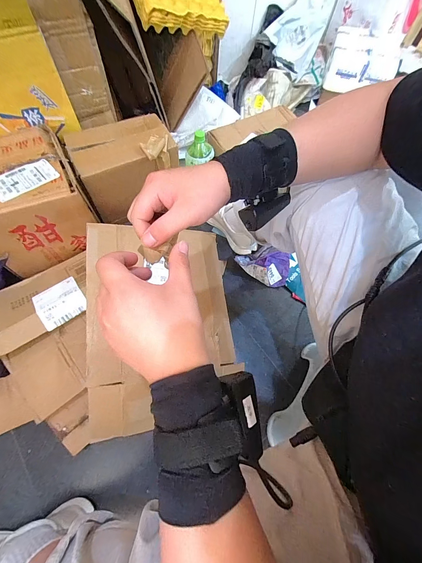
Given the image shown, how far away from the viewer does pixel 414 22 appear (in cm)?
102.2

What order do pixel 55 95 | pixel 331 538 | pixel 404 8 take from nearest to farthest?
pixel 331 538
pixel 55 95
pixel 404 8

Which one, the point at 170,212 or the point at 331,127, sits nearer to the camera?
the point at 170,212

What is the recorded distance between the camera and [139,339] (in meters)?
0.191

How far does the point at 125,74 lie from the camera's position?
95.4 cm

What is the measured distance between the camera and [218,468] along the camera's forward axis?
0.520ft

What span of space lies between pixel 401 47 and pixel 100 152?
1405 mm

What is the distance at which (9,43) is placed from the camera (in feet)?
1.715

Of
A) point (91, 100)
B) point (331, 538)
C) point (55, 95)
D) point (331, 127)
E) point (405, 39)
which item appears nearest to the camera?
point (331, 538)

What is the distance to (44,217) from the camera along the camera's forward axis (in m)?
0.569

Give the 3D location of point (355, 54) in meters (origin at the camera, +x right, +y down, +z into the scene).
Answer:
(0.561, -0.879, 0.954)

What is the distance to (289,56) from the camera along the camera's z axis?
3.590 ft

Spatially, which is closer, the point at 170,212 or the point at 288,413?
the point at 170,212

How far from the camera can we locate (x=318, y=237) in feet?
1.284

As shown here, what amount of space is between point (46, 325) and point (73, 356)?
92 millimetres

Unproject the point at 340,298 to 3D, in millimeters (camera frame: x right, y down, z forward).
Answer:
(202, 26, 385)

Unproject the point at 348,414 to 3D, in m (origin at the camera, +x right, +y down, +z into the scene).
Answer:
(0.190, 0.184, 0.341)

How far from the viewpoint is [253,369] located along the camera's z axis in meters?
0.682

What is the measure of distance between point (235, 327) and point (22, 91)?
79.9 centimetres

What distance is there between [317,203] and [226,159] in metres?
0.166

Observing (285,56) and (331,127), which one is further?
(285,56)

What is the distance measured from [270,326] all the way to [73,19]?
934mm

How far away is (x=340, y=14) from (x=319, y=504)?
166.1cm
